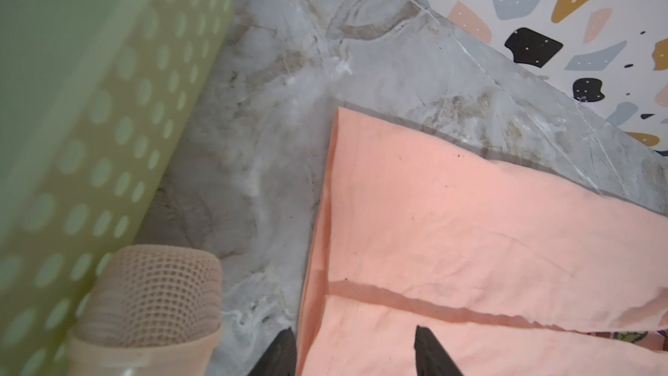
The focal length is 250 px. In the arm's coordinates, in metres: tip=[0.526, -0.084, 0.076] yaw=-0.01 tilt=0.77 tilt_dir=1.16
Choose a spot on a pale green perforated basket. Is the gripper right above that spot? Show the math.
Pale green perforated basket: pixel (111, 37)
Going straight down, the gripper lands at: (317, 316)
Gap right in the image: about -0.075 m
Gap up in the image: about 0.081 m
Image right, in the arm's axes = (cos(yaw), sin(yaw)) = (cos(-0.01), sin(-0.01)) = (1.000, -0.010)
Image up, in the arm's axes = (-sin(yaw), cos(yaw)) = (0.010, 1.000)
Move = gap right * image right + gap up * image up = -0.075 * (1.000, -0.010) + 0.081 * (0.010, 1.000) = (-0.074, 0.082) m
Goal = tip + move = (0.526, -0.084) + (-0.074, 0.082) = (0.452, -0.002) m
Length of the move = sqrt((-0.074)^2 + 0.082^2) = 0.110 m
Lined up (within 0.02 m)? 0.110 >= 0.02, so no
